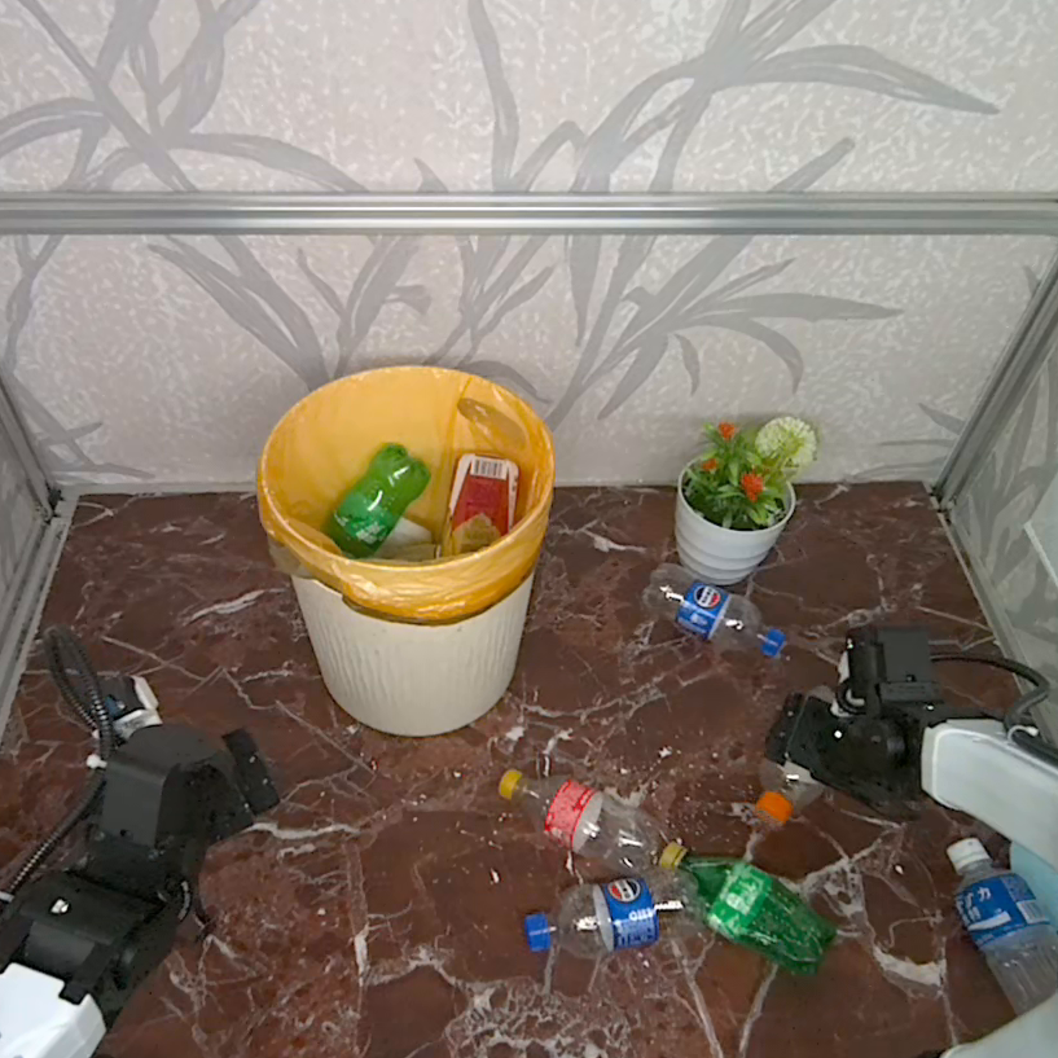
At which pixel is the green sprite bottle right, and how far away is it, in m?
(759, 908), 0.859 m
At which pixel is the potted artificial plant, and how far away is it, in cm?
(736, 499), 103.6 cm
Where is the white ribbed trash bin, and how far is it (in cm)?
(389, 675), 90.4 cm
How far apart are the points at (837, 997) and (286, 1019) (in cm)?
48.4
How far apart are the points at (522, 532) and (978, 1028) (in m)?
0.585
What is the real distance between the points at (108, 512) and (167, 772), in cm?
71.7
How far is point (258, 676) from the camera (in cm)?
105.6
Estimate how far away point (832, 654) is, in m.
1.076
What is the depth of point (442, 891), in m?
0.901
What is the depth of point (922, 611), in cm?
111.0
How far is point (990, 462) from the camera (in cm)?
119.3
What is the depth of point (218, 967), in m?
0.857
